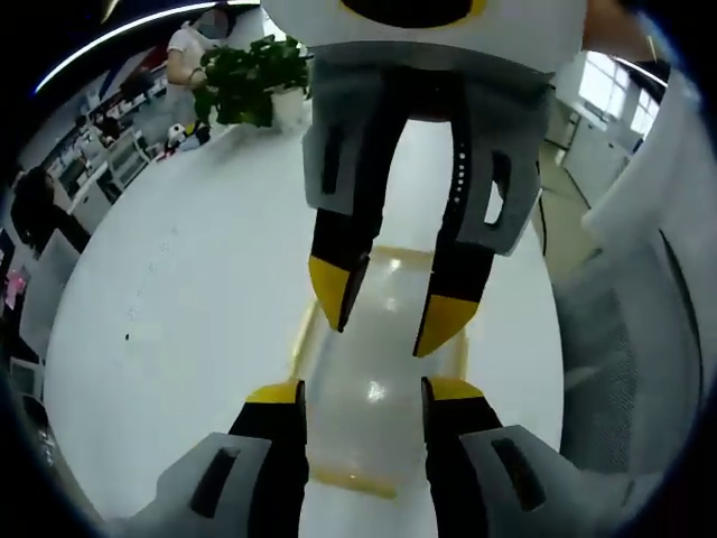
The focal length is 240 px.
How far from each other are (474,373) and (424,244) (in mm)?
162

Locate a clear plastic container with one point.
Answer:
(370, 387)

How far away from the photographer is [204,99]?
0.33m

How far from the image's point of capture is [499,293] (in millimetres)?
245

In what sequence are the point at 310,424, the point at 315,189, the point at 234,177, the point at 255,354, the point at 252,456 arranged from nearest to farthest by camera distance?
1. the point at 252,456
2. the point at 315,189
3. the point at 310,424
4. the point at 255,354
5. the point at 234,177

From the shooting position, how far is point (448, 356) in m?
0.21

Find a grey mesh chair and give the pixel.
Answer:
(627, 370)

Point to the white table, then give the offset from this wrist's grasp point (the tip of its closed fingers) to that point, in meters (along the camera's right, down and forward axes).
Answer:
[168,314], offset (-0.264, 0.011, 0.113)

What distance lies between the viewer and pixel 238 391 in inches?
7.56

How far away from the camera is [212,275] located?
271 millimetres

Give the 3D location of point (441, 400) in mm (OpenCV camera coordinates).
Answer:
(31, 52, 80)

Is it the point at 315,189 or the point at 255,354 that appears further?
the point at 255,354

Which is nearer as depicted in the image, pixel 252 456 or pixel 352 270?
pixel 252 456

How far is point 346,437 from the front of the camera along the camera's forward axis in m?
0.17

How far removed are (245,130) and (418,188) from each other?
55.8 centimetres

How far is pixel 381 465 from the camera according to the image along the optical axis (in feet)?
0.51

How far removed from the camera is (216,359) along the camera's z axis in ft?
0.69

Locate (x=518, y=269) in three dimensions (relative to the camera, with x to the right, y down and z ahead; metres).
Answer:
(0.198, 0.000, 0.261)

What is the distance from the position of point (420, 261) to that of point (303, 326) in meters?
0.15

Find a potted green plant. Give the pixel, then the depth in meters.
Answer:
(252, 79), 0.332 meters

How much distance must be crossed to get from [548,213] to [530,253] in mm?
1783
